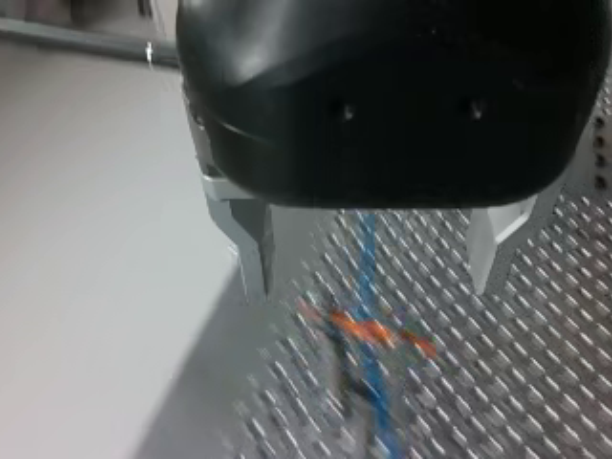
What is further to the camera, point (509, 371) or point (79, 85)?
point (79, 85)

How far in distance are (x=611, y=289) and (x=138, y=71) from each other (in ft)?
6.338

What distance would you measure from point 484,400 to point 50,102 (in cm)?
191.7

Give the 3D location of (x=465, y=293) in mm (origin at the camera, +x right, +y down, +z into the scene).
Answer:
(111, 45, 401)

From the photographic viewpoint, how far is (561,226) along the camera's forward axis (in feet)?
1.457

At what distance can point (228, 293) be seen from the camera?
412mm

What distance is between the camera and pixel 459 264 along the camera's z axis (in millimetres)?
421

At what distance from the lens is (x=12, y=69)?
2.111 meters

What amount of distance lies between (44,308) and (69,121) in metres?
0.769

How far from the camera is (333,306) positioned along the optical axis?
1.304 ft

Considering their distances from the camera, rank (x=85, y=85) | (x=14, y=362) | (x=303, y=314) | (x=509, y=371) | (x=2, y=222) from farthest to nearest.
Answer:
(x=85, y=85) > (x=2, y=222) > (x=14, y=362) > (x=303, y=314) > (x=509, y=371)

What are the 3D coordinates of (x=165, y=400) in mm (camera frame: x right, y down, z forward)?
(-85, 104, 354)

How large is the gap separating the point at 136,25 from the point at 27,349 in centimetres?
149.3

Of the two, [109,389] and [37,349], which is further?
[37,349]

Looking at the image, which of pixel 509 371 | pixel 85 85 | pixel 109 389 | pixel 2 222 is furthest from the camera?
pixel 85 85

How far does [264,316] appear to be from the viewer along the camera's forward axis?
39.5 cm

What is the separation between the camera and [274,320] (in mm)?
392

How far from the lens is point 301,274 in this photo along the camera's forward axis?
0.422m

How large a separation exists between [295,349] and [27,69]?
2078 mm

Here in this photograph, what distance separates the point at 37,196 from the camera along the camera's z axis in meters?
1.579

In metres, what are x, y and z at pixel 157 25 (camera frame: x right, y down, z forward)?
(-0.510, -0.702, 2.050)

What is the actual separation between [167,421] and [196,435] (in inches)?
0.79
